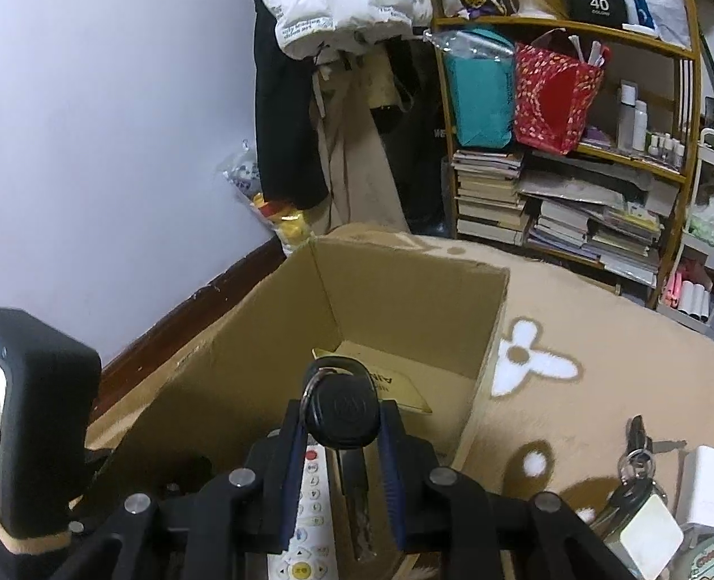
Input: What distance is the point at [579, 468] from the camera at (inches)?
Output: 7.1 in or so.
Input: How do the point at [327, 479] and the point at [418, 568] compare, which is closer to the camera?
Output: That's the point at [418, 568].
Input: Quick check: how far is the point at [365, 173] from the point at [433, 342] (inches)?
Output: approx 32.3 in
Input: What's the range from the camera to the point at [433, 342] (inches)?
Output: 9.9 in.
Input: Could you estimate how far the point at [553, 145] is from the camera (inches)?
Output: Approximately 26.7 in.
